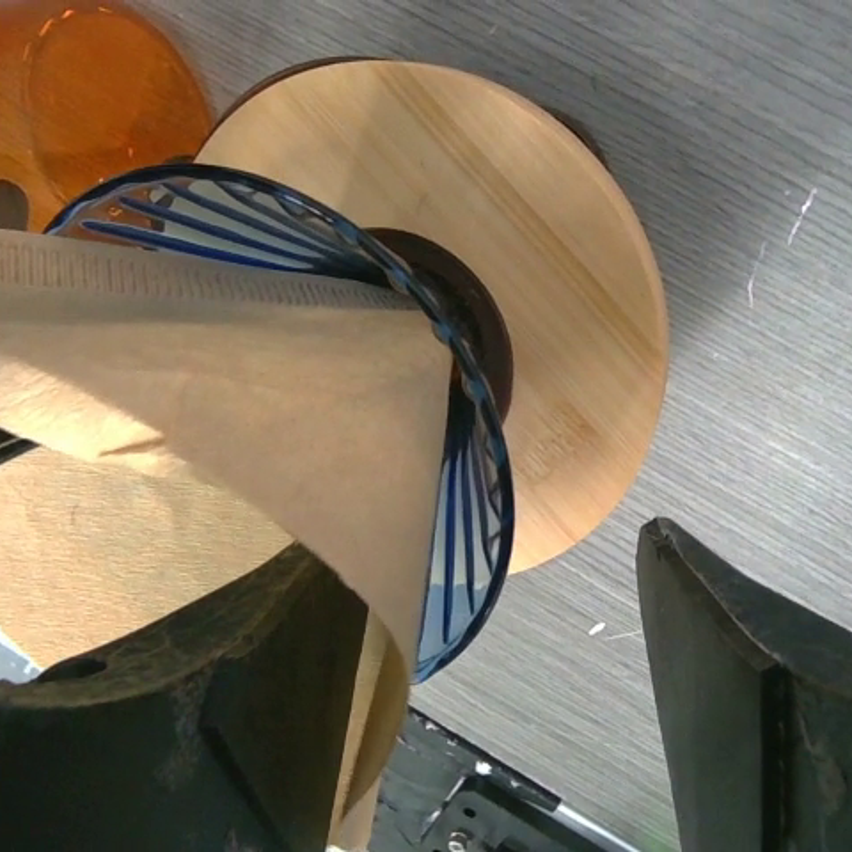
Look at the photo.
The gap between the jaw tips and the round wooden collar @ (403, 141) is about 79 mm.
